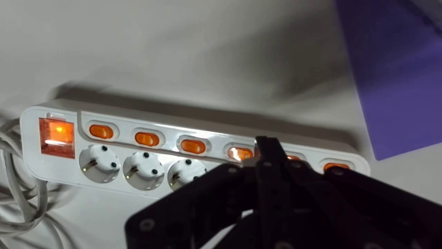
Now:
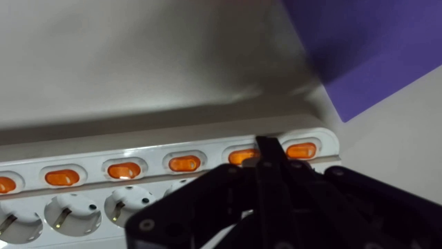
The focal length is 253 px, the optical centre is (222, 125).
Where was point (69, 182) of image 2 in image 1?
[151, 143]
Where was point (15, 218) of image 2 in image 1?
[95, 163]
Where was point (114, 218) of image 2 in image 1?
[171, 183]
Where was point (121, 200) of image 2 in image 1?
[177, 172]
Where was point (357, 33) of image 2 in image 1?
[404, 88]
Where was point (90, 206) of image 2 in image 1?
[152, 171]
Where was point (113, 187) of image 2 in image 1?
[180, 157]
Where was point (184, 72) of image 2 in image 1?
[256, 85]
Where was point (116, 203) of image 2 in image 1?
[173, 173]
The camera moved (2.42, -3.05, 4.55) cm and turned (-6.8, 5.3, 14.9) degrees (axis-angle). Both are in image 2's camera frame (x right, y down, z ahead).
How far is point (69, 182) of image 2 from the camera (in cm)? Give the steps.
In image 1: (151, 143)
Lens distortion: small
Corrected for the turn = (151, 143) rotated by (6.8, -5.3, -14.9) degrees = (129, 135)
Parallax in x = 129 - 69 = 60 px
Pixels from centre = 129 - 222 = -93 px
Depth = (focal length × move right - pixels from centre × move ahead) / parallax = (253 × 2.42 - (-93) × 4.55) / 60 = (612.26 - (-423.15)) / 60 = 1035.41 / 60 = 17.3 cm
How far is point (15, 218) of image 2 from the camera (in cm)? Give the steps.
In image 1: (95, 163)
Lens distortion: small
Corrected for the turn = (95, 163) rotated by (6.8, -5.3, -14.9) degrees = (78, 169)
Parallax in x = 78 - 15 = 63 px
Pixels from centre = 78 - 222 = -144 px
Depth = (focal length × move right - pixels from centre × move ahead) / parallax = (253 × 2.42 - (-144) × 4.55) / 63 = (612.26 - (-655.2)) / 63 = 1267.46 / 63 = 20.1 cm
